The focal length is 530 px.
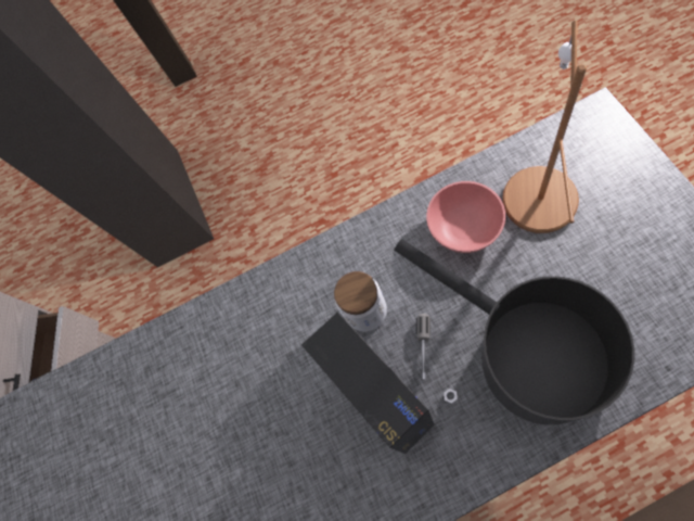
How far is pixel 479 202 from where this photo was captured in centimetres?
91.9

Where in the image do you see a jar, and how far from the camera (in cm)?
(360, 301), 79.5 cm

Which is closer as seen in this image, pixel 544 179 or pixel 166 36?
pixel 544 179

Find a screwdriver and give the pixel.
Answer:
(423, 335)

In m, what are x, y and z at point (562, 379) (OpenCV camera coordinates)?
(0.332, 0.183, 0.797)

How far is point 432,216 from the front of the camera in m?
0.911

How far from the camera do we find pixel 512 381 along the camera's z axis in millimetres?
810

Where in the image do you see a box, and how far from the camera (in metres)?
(369,384), 0.640 metres

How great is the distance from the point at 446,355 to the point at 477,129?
1.388 meters

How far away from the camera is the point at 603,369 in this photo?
2.594ft

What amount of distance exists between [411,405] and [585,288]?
0.319m

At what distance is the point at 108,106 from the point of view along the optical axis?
1.578 metres

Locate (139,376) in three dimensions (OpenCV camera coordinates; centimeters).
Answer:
(-35.4, 19.8, 93.4)

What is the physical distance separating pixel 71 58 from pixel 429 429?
134.5 centimetres

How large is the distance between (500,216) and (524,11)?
1.701 m

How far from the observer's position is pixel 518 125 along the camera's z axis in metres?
1.995

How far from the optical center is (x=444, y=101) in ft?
6.878

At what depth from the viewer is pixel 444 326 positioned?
86.6 cm

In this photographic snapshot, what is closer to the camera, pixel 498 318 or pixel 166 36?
pixel 498 318

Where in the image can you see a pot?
(547, 344)

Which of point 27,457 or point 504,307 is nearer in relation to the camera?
point 504,307
